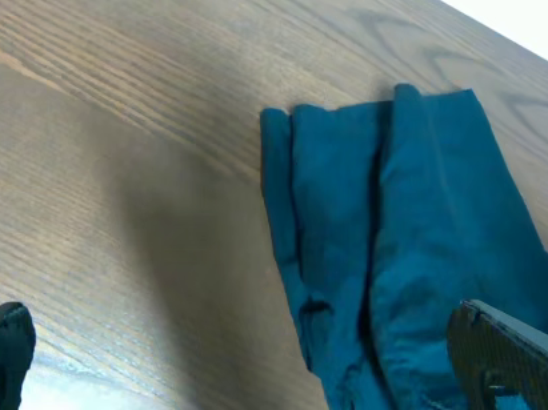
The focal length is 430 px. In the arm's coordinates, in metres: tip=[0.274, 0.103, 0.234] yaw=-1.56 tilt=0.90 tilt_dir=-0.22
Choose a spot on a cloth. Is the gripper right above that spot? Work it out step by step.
Cloth: at (406, 236)
Going straight down, the gripper lands at: (143, 347)
Error right in the image ≈ 0.218 m
Error up in the image ≈ 0.096 m
Image right, in the arm's axes = (cos(yaw), sin(yaw)) = (cos(-1.56), sin(-1.56)) = (0.011, -1.000)
Image up, in the arm's axes = (-sin(yaw), cos(yaw)) = (1.000, 0.011)
Move = error right × image right + error up × image up = 0.218 × (0.011, -1.000) + 0.096 × (1.000, 0.011) = (0.098, -0.217) m
Goal = tip + move = (0.274, 0.103) + (0.098, -0.217) = (0.372, -0.114) m
Length of the move = √(0.098² + (-0.217)²) = 0.238 m
Lined up (within 0.02 m)? 0.238 ≥ 0.02, so no
